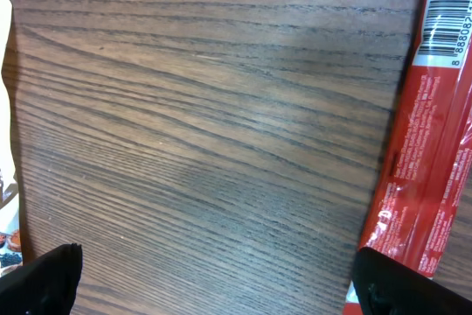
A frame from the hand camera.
(1) In a left-to-right scan of the image, is the red pack met before or after the midpoint?
1: after
2: before
Solution: 1: after
(2) If the gripper moved sideways into the red pack, which side of the gripper, right or left, would trail behind the contact, as the camera sees it?
1: left
2: right
Solution: 1: left
(3) After turning the picture upside down, would the barcode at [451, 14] end up nearer the bottom edge than the red pack?
1: yes
2: no
Solution: 1: yes
(4) In the camera view, which side of the barcode, right or left, faces toward the gripper?
1: right
2: left
Solution: 2: left
(5) If the camera image were accidentally flipped horizontally once, which side of the gripper would the barcode be on, left or right?
1: left
2: right
Solution: 1: left
